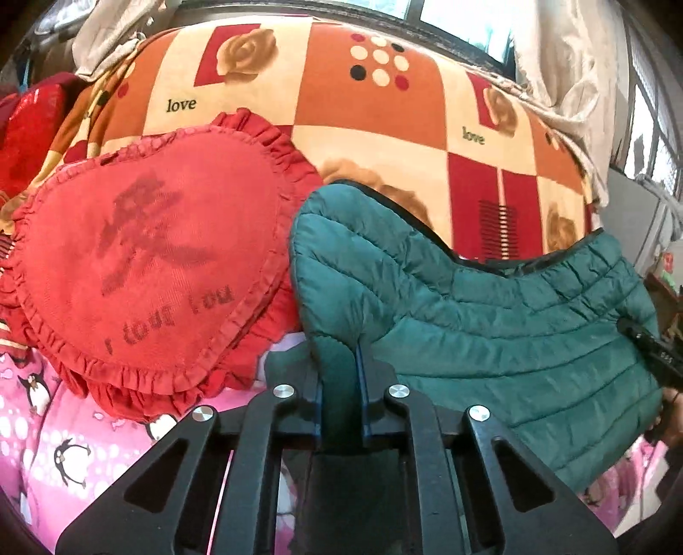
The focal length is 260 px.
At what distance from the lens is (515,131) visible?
41.2 cm

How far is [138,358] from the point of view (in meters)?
0.170

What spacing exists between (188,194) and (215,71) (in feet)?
0.851

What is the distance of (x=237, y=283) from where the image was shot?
0.241 metres

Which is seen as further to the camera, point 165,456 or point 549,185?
point 549,185

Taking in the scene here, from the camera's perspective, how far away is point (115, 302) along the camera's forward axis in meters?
0.168

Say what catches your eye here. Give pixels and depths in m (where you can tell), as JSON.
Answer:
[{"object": "red heart-shaped frilled cushion", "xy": [149, 273], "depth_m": 0.190}, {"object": "pink penguin-print bed sheet", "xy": [56, 444]}, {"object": "dark green quilted puffer jacket", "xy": [490, 324], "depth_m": 0.191}]

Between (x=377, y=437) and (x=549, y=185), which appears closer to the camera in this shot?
(x=377, y=437)

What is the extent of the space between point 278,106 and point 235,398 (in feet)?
1.291

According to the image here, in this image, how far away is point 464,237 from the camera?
40.6 centimetres

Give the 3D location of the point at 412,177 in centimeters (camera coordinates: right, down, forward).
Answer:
(11.6, -16.0, 38.1)

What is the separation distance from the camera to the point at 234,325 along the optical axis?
23.3 centimetres

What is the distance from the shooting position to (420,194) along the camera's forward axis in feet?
1.264

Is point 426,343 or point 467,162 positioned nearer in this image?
point 426,343

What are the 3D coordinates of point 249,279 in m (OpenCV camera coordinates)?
(-0.088, 0.000, 0.251)

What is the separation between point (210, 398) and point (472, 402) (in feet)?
0.722

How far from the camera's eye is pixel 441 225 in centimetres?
39.5
